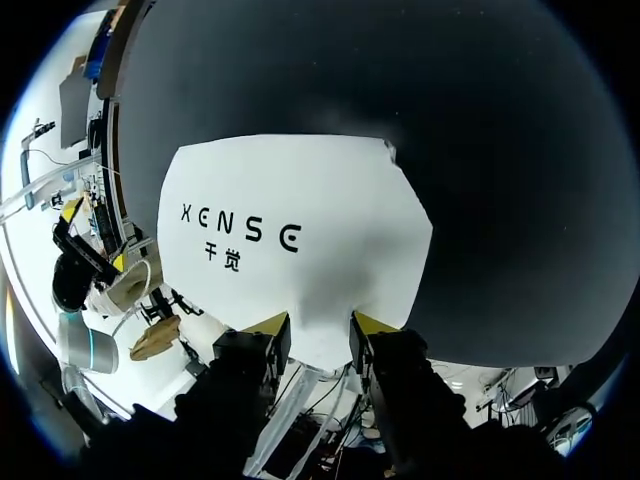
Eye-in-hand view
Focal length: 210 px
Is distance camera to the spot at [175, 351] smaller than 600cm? Yep.
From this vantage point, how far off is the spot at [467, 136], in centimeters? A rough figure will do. 10cm.
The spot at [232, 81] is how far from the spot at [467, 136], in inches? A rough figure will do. 8in.
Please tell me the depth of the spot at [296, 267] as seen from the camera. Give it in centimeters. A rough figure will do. 12cm.
